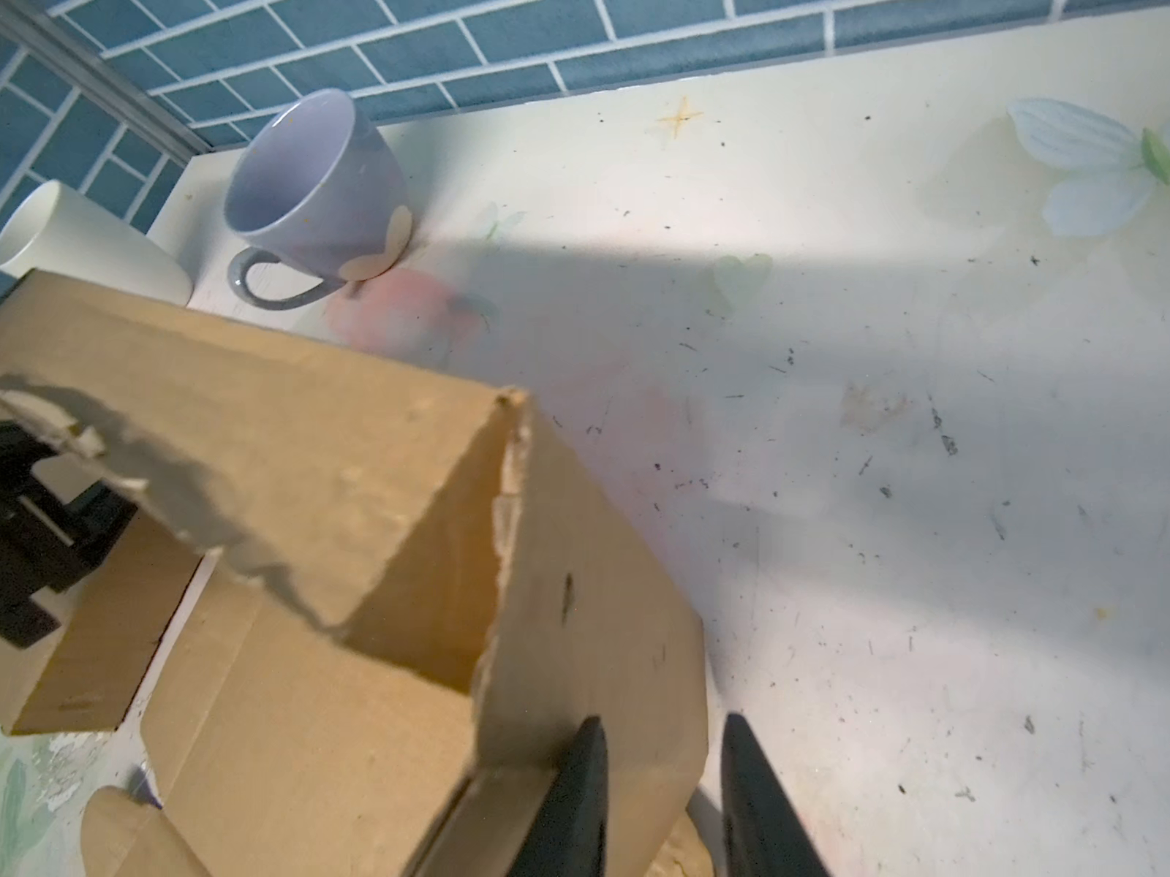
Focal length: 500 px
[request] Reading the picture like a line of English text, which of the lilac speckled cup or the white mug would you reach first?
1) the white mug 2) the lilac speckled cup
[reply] 1
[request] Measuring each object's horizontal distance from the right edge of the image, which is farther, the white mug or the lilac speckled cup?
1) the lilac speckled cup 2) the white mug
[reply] 2
